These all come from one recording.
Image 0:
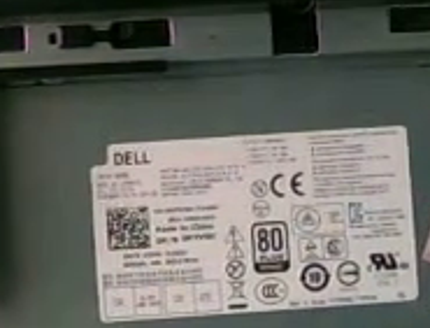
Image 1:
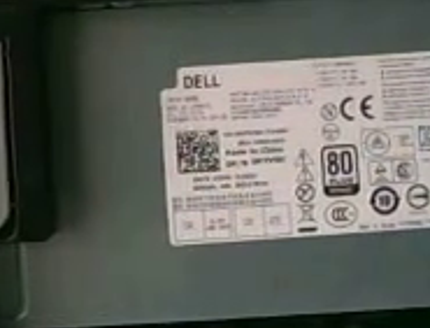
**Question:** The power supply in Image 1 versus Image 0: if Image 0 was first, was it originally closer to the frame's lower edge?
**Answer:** Yes.

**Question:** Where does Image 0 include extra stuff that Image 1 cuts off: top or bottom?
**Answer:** Top.

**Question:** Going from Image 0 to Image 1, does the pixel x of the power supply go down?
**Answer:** No.

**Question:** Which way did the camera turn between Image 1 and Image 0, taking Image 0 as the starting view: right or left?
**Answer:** Left.

